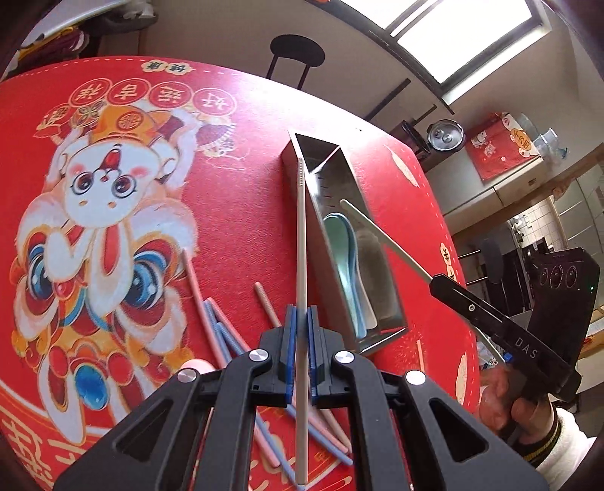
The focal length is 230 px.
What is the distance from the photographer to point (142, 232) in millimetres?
177

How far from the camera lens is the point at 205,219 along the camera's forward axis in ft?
0.710

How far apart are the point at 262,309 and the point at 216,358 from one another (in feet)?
0.210

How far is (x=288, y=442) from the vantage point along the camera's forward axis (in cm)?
16.9

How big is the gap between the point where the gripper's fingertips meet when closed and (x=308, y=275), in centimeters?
12.5

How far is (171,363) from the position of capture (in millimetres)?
153

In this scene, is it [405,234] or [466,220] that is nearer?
[405,234]

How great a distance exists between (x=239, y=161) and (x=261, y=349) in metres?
0.244

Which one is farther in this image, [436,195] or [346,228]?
[436,195]

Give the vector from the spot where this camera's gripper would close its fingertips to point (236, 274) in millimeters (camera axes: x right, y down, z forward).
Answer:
(-60, -13, 83)

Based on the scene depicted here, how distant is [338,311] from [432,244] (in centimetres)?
34.8

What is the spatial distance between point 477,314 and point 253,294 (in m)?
0.192

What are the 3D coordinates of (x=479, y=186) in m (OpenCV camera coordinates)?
(1.321, -0.483, 1.285)

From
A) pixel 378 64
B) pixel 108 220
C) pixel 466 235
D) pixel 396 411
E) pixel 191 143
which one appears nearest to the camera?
pixel 396 411

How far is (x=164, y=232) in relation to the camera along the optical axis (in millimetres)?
189

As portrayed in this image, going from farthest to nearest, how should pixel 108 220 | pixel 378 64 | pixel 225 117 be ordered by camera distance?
pixel 378 64
pixel 225 117
pixel 108 220

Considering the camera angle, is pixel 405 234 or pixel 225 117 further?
pixel 405 234

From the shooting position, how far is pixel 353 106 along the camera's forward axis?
1.201 m

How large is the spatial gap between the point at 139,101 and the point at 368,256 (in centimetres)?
38.8

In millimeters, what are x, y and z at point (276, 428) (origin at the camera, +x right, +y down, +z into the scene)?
(-22, 165, 171)

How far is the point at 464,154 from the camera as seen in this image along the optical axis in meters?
1.370

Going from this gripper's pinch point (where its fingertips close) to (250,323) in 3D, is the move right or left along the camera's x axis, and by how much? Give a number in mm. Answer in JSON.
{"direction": "left", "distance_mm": 45}

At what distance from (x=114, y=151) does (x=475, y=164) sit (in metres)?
1.965

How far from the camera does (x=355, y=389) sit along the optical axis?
2.48 inches

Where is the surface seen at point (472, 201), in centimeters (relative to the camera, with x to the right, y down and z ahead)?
(127.6, -37.5, 135.2)

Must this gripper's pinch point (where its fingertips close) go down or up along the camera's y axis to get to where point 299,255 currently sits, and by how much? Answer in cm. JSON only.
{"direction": "up", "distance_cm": 3.2}

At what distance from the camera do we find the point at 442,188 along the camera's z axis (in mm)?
1576
